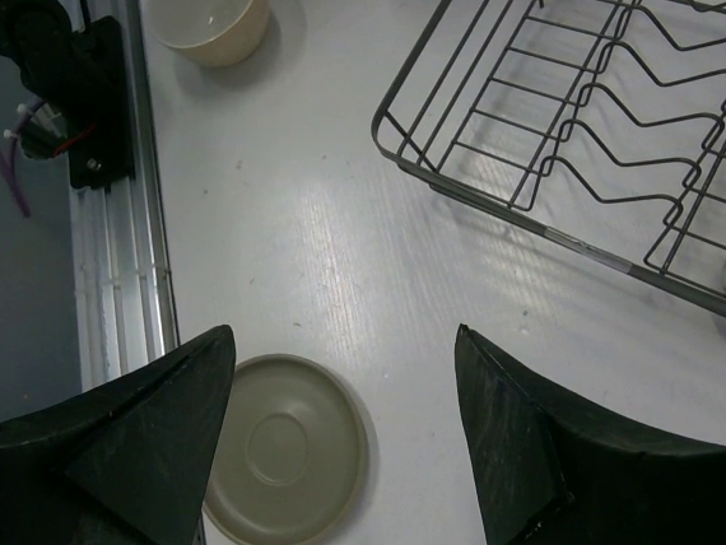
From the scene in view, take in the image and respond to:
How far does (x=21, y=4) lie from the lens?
40.1cm

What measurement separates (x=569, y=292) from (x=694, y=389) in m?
0.100

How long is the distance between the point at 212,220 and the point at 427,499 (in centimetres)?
30.1

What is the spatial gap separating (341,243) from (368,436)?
0.156m

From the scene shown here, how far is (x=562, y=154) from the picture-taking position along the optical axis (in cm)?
38.7

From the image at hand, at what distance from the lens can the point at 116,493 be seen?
7.8cm

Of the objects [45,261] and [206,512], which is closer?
[206,512]

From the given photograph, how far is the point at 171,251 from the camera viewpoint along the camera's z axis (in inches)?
18.42

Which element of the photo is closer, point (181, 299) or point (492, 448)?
point (492, 448)

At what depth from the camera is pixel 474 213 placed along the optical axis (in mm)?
398

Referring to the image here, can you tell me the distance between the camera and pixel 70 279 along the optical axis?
0.489 meters

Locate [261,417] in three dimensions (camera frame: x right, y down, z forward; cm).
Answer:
(-8.1, 11.5, 39.7)

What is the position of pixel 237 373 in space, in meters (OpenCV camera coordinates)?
(-0.102, 0.082, 0.406)

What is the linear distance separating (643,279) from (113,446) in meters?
0.315

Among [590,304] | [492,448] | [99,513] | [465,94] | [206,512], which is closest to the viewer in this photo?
[99,513]

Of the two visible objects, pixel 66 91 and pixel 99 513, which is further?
pixel 66 91

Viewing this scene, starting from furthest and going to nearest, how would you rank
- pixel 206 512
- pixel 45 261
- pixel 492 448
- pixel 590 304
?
1. pixel 45 261
2. pixel 206 512
3. pixel 590 304
4. pixel 492 448

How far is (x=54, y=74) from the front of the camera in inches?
17.53

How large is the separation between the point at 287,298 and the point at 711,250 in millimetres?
317

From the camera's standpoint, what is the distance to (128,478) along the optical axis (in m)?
0.082

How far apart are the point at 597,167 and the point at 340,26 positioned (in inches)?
10.72

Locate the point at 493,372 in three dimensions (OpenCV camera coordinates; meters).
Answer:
(0.027, 0.021, 0.105)

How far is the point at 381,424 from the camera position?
37.6cm
